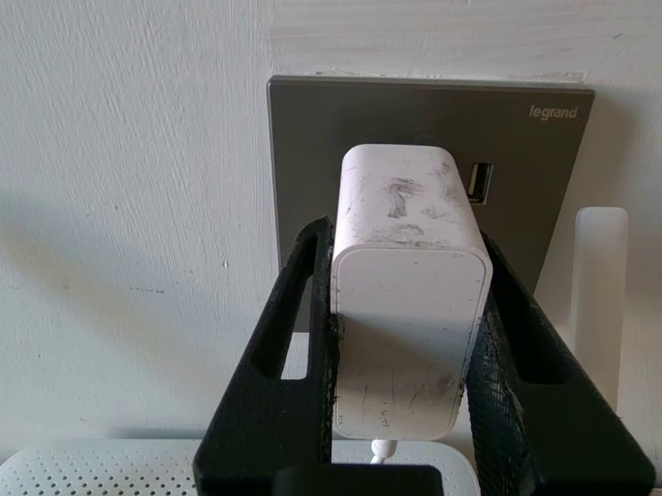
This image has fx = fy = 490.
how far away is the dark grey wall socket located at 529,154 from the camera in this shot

14.0 cm

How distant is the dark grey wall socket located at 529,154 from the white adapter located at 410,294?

7.2 cm

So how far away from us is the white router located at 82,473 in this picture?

20.8 cm

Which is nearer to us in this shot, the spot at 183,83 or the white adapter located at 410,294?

The white adapter located at 410,294

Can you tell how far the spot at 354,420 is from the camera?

11.7 cm

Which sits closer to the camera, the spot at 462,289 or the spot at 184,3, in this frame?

The spot at 462,289

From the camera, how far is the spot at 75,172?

16.0 cm

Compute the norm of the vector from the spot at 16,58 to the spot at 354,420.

13.7 cm

